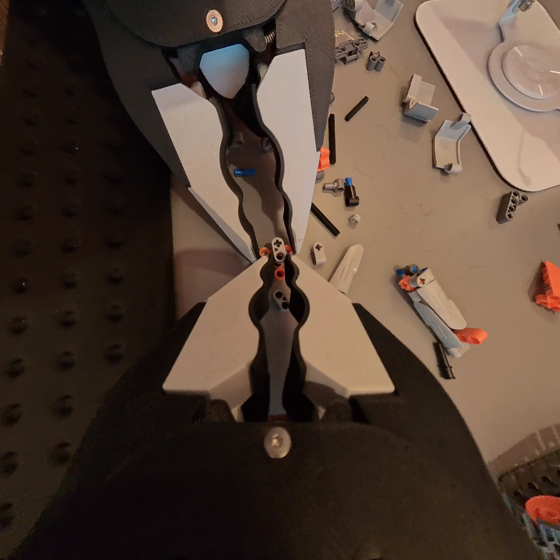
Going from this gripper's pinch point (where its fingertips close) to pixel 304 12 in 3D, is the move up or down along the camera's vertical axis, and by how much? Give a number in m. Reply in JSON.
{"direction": "up", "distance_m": 0.093}

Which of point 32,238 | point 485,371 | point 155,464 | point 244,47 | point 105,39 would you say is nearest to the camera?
point 155,464

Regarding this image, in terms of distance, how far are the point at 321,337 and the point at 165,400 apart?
49mm

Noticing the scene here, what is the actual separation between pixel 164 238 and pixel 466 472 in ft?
0.56

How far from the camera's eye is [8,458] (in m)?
0.11

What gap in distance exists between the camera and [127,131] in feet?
0.51

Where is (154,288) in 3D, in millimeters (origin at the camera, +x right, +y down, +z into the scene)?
(-76, 5, 141)

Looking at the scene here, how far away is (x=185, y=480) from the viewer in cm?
4.4

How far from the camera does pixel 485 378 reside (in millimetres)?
169

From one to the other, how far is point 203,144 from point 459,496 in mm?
145

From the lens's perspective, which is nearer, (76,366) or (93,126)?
(76,366)

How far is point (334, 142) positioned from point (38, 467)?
0.27 m

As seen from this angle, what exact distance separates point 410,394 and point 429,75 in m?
0.30

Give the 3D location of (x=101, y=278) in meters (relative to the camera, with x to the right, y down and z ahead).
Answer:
(-0.102, -0.001, 0.134)

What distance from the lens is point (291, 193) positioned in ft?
0.43

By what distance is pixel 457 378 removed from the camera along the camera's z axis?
16.7 centimetres

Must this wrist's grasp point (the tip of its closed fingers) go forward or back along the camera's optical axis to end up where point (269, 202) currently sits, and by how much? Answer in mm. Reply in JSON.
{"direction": "forward", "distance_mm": 28}

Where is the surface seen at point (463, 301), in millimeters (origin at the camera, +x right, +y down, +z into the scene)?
(141, 17, 181)

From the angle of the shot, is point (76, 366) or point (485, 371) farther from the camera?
point (485, 371)

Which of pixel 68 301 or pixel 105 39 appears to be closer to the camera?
pixel 105 39

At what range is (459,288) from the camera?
0.599 feet

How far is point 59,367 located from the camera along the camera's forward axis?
0.401 feet

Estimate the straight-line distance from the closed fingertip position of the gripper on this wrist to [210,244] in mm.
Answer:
53

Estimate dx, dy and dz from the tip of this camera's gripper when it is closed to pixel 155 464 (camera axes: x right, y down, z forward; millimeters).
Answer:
(-25, 51, -107)

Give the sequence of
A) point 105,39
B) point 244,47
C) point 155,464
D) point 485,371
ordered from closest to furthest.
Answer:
1. point 155,464
2. point 105,39
3. point 244,47
4. point 485,371

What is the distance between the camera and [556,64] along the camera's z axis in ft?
0.77
